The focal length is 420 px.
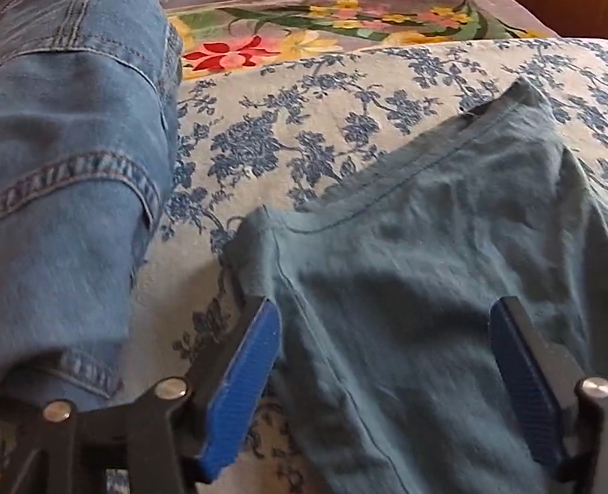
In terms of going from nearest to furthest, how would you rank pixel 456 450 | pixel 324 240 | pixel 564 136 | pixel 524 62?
1. pixel 456 450
2. pixel 324 240
3. pixel 564 136
4. pixel 524 62

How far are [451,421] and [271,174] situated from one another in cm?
17.2

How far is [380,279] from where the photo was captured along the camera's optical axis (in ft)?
0.609

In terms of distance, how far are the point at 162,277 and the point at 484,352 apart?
0.158m

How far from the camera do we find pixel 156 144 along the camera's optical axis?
158 millimetres

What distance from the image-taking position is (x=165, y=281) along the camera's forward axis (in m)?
0.210

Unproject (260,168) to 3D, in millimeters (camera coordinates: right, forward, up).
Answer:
(-28, 258, 48)

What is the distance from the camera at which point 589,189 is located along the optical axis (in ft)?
0.603

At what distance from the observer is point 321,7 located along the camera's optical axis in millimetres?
1078

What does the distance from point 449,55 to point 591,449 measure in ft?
1.184

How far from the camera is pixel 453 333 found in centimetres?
16.5

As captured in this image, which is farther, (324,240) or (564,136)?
(564,136)

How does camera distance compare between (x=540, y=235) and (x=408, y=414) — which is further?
(x=540, y=235)

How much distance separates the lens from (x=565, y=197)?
19.0cm

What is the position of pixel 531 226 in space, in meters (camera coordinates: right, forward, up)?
(0.116, 0.192, 0.009)

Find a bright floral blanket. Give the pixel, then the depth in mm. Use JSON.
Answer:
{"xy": [337, 30], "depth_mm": 993}

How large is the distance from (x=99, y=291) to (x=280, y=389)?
0.277 ft

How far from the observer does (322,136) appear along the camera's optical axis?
0.272m
